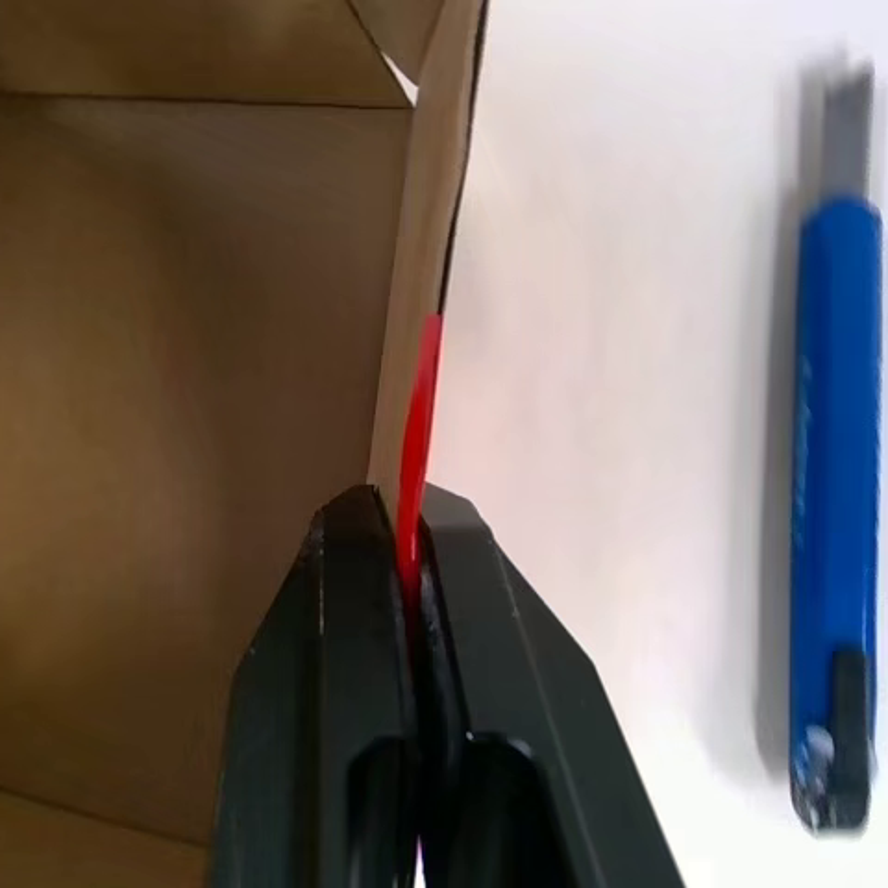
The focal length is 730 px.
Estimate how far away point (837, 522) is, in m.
0.136
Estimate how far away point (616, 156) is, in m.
0.151
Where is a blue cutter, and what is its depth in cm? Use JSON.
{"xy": [835, 500], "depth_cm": 13.6}
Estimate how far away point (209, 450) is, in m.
0.149
